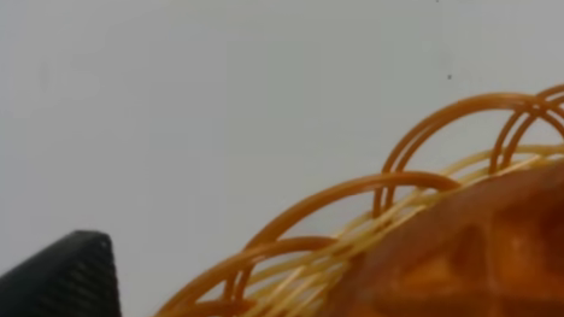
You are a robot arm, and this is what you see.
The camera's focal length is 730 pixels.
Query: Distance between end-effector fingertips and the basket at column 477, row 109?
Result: roughly 0.116 m
